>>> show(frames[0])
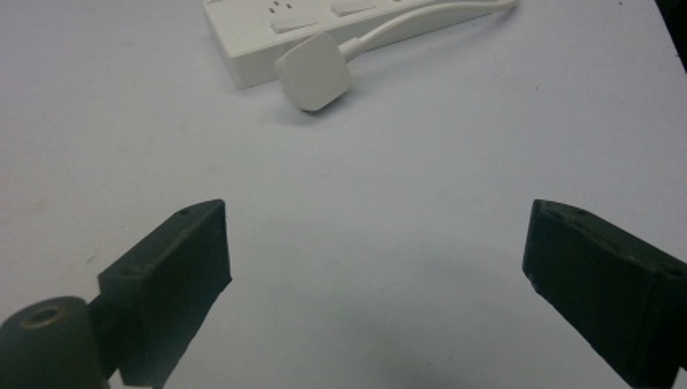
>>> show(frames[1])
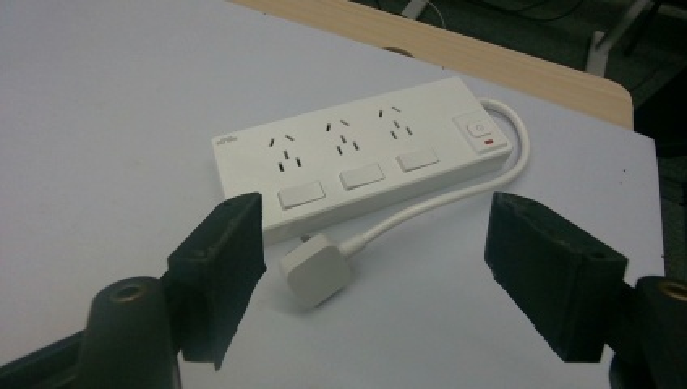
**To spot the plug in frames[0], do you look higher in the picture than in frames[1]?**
yes

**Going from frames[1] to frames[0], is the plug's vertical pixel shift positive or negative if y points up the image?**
positive

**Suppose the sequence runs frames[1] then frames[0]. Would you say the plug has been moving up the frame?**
yes

